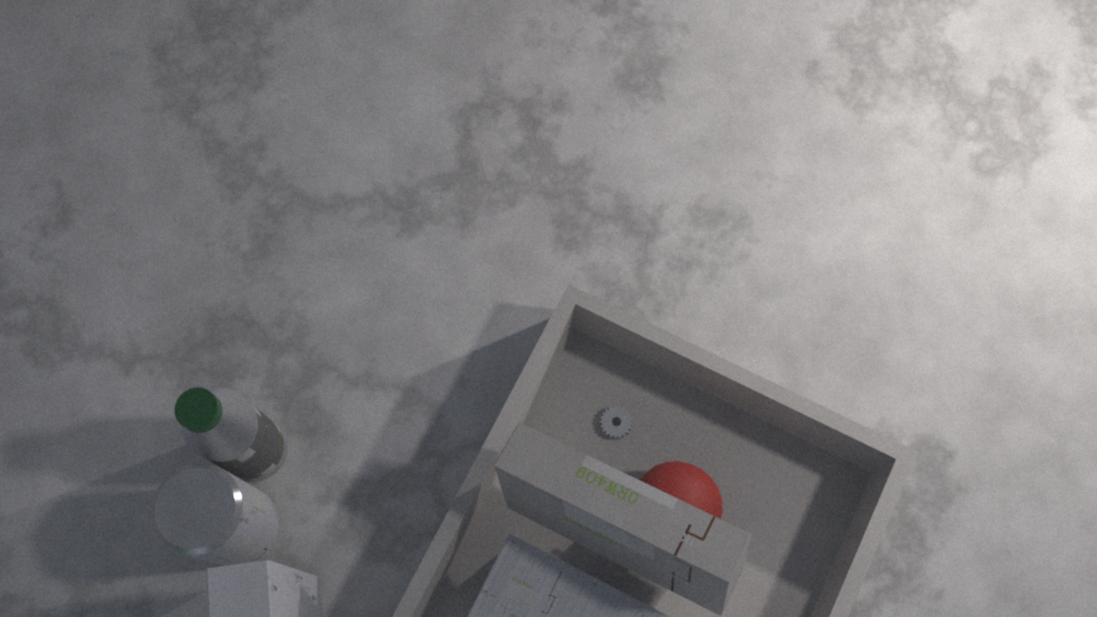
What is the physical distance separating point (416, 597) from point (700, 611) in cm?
23.0

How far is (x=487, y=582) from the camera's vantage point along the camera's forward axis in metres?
0.86

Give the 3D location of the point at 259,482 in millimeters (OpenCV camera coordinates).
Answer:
(-240, 145, 960)

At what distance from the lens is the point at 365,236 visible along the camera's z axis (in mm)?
1022

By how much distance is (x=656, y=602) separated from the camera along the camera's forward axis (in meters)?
0.93

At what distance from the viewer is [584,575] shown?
85.9cm

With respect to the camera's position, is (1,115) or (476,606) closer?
(476,606)

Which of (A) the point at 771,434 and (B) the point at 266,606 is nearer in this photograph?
(B) the point at 266,606

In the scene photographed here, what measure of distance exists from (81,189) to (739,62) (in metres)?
0.61

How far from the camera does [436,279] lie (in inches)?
39.77

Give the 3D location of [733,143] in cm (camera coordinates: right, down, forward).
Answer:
(16.7, -14.9, 104.5)

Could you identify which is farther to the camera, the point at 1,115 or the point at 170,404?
the point at 1,115

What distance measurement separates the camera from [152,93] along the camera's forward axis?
106.4 cm

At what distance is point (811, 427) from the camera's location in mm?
919

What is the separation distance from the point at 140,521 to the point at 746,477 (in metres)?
0.50

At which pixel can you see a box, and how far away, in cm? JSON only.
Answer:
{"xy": [622, 518], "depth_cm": 79.1}

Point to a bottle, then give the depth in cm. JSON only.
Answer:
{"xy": [230, 433], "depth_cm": 83.6}

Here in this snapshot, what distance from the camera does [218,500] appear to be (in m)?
0.83

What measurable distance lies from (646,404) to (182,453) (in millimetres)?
391
